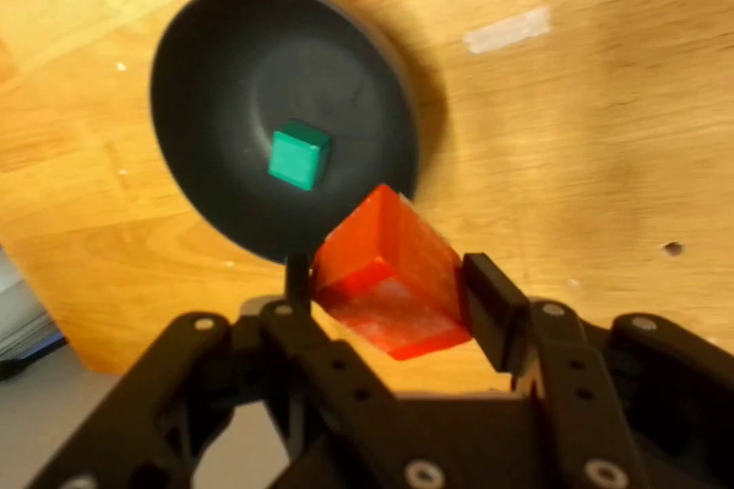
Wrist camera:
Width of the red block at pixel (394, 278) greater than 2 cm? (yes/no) Yes
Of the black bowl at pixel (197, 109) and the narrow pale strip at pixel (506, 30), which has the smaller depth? Should be the narrow pale strip.
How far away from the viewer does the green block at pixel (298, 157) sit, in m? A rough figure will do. It's roughly 0.33 m from the lens.
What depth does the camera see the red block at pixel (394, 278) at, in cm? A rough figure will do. Somewhere near 13 cm.
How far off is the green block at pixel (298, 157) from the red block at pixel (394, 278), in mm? Estimated: 215 mm.
